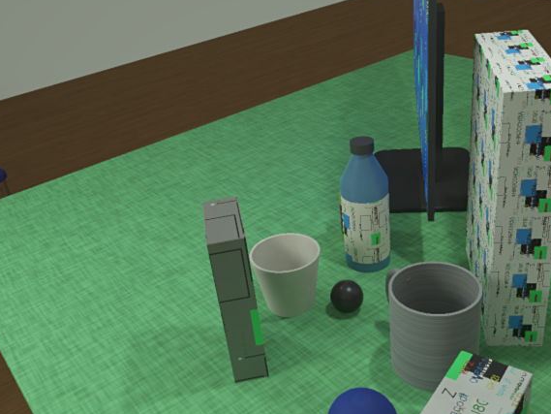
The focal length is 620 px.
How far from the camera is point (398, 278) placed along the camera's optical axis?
656 mm

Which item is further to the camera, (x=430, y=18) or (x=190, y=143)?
(x=190, y=143)

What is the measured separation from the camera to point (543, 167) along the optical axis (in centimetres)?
57.2

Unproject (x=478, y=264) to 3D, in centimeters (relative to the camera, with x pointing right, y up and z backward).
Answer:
(23.9, -6.7, -72.7)

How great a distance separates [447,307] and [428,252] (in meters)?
0.179

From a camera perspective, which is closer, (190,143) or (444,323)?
(444,323)

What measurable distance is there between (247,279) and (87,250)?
44.3cm

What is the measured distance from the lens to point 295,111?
1403 mm

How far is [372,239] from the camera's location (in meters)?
0.805

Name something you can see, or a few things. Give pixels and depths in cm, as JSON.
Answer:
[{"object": "box", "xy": [234, 288], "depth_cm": 61.9}, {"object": "mug", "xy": [432, 334], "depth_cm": 59.9}, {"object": "monitor", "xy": [410, 159], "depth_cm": 109.3}]

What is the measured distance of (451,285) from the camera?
66.7 centimetres

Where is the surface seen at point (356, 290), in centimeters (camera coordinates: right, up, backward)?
(9.8, -10.0, -74.3)

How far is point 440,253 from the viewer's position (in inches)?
33.44

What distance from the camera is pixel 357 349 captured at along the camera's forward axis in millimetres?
703

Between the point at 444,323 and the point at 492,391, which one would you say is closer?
the point at 492,391

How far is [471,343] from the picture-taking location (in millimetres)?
615

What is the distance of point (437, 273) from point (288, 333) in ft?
0.634

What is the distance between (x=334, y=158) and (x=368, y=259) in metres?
0.375
